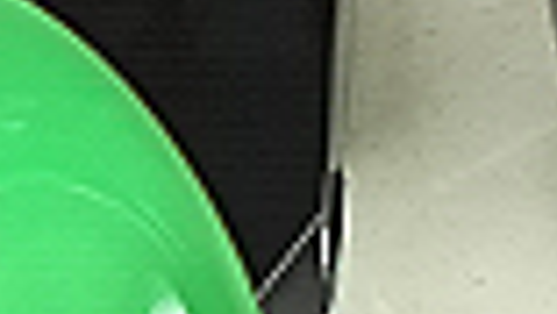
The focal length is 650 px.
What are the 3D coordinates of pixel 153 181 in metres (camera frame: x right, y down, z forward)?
(-0.028, 0.006, 0.143)

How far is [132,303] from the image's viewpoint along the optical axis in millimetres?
158

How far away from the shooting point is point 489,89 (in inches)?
28.35

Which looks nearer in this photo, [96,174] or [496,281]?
[96,174]

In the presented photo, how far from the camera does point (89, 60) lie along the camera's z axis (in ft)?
0.473

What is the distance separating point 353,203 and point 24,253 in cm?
55.7

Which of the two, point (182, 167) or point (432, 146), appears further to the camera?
point (432, 146)

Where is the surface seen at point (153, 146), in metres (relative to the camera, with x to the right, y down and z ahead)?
(-0.028, -0.002, 0.140)

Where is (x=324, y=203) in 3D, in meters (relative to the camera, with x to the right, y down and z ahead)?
(0.027, 0.029, 0.403)

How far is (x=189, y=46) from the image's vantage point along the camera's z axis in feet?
1.419

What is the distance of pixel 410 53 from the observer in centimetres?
72.6

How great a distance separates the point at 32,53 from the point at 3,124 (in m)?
0.027

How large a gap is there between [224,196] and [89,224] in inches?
9.46

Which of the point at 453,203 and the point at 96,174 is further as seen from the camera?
the point at 453,203

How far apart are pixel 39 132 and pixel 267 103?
26.4 cm

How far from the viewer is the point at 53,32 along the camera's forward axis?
144 millimetres

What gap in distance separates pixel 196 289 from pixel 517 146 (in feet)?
2.054

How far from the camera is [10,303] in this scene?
0.164m

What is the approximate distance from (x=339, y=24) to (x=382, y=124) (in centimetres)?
28.8

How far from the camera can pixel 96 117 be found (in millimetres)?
149

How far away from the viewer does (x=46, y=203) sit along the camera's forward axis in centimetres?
16.7
